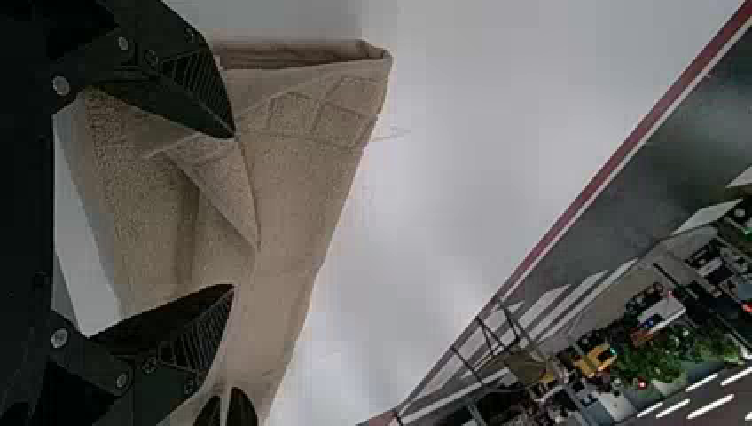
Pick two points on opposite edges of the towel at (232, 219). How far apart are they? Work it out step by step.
True span ≈ 19.5 cm
Opposite edges: (68, 160), (325, 253)
Span in the image = √((325 - 68)² + (253 - 160)²) = 273 px
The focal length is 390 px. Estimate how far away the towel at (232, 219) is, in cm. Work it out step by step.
Distance = focal length · true span / span in the image = 390 · 19.5 / 273 = 27.9 cm
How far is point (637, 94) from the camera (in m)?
0.446
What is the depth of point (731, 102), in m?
3.012
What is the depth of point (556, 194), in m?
0.537
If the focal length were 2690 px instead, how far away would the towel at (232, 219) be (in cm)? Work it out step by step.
Distance = focal length · true span / span in the image = 2690 · 19.5 / 273 = 192.1 cm
